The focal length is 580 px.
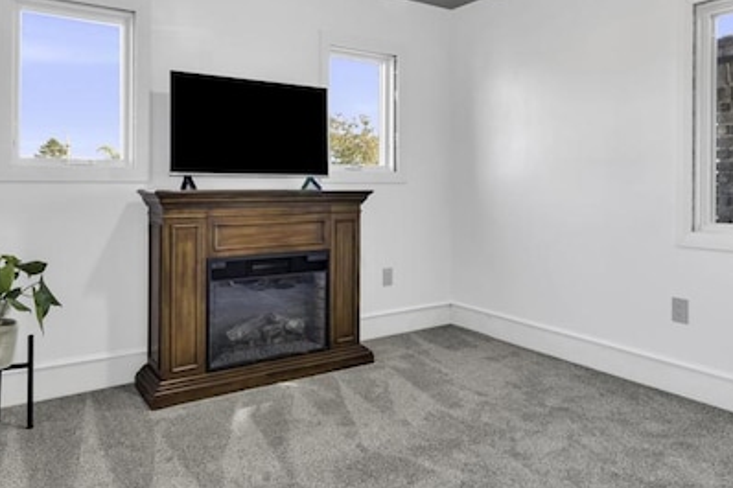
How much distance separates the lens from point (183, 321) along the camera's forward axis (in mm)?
3087

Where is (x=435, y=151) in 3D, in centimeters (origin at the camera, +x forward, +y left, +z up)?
(459, -55, 73)

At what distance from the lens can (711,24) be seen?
10.1 feet

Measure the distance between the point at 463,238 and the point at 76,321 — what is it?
109 inches

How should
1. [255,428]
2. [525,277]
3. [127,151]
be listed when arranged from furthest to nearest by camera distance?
[525,277], [127,151], [255,428]

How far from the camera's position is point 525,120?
4.05 metres

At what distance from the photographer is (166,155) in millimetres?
3342

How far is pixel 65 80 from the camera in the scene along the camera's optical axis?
3101 mm

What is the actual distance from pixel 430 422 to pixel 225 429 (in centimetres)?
96

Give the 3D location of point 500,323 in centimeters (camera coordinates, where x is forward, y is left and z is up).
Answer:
(428, -97, -57)

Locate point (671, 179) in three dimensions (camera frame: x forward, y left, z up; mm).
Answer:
(3217, -1682, 359)

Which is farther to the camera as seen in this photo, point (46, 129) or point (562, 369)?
point (562, 369)

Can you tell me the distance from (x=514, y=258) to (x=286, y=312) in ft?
5.56

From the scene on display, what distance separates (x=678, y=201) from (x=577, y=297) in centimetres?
88

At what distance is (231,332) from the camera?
11.0ft

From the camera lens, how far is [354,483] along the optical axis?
223 centimetres

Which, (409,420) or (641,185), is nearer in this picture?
(409,420)

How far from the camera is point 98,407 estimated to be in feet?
9.67

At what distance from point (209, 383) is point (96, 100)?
1682mm

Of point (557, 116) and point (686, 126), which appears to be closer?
point (686, 126)

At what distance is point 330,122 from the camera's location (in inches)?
161

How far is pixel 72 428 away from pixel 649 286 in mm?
3103

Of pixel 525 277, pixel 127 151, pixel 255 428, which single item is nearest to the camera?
pixel 255 428
